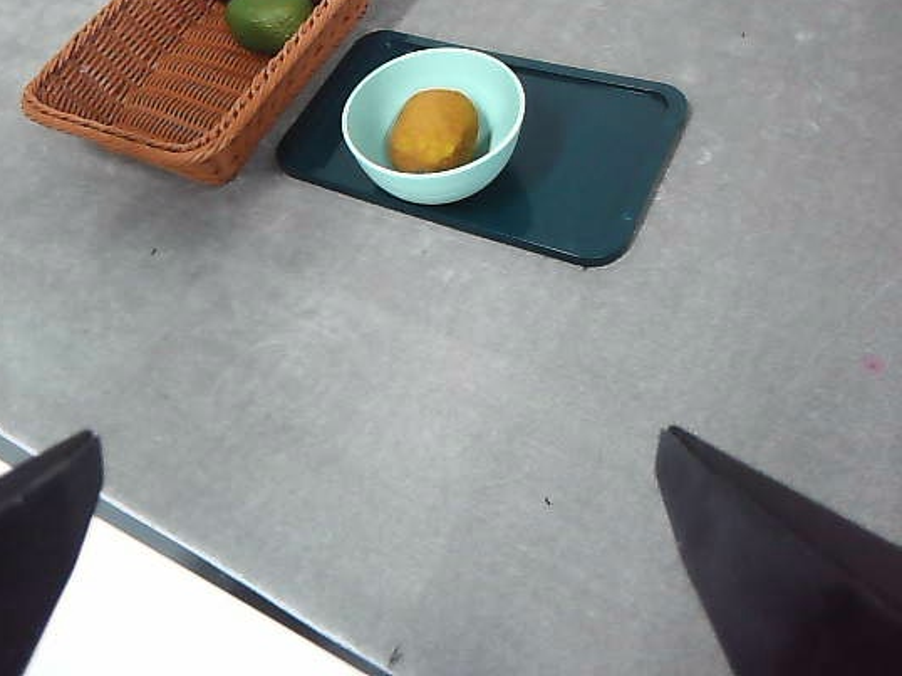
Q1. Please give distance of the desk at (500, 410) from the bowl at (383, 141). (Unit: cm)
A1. About 20.6 cm.

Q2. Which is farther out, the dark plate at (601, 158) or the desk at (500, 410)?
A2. The dark plate.

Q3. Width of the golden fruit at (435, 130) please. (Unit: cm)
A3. About 5.8 cm.

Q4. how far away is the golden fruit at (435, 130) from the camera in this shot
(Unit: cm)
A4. About 49.3 cm.

